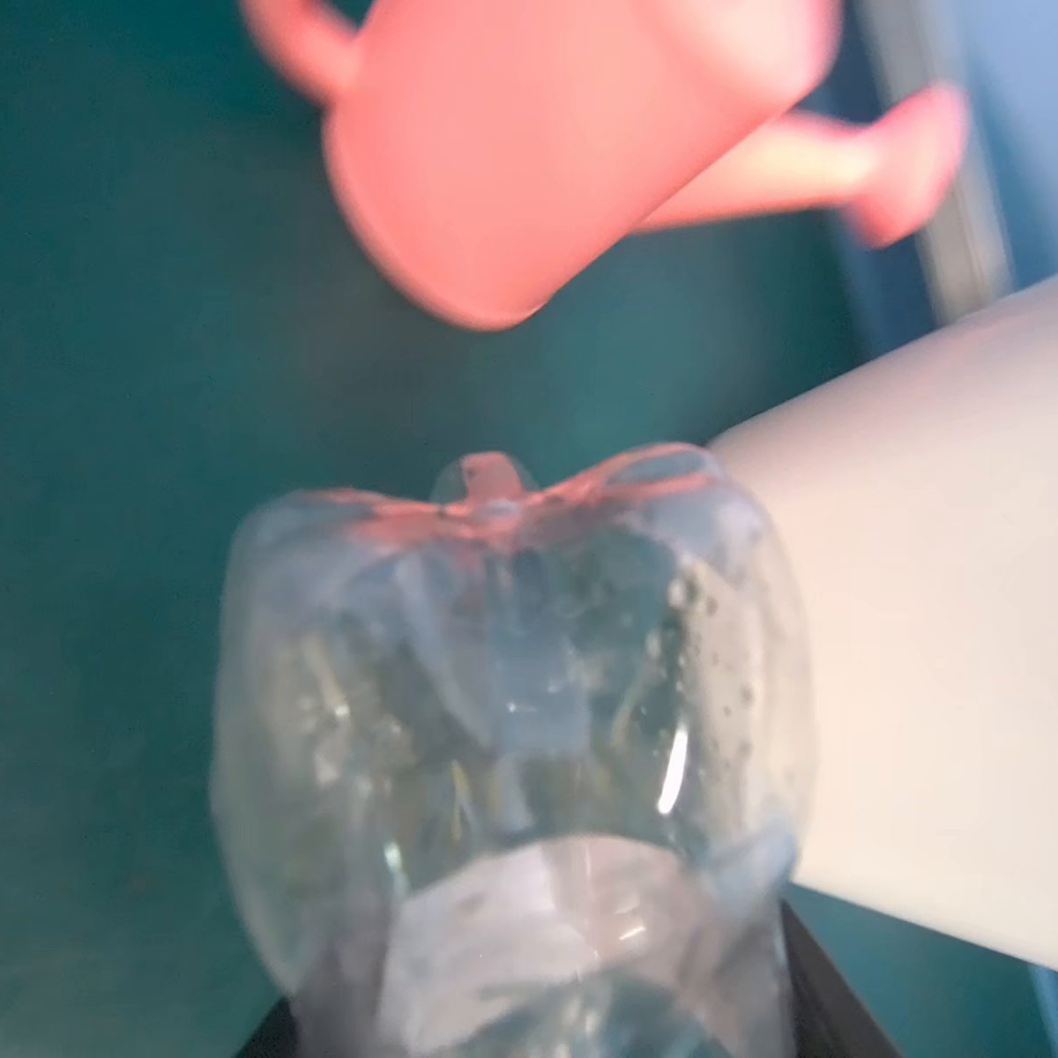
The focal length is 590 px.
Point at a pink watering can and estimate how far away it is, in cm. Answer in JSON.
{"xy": [530, 130], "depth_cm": 14.8}
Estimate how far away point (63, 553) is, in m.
0.134
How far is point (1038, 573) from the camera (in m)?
0.158
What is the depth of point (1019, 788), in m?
0.168
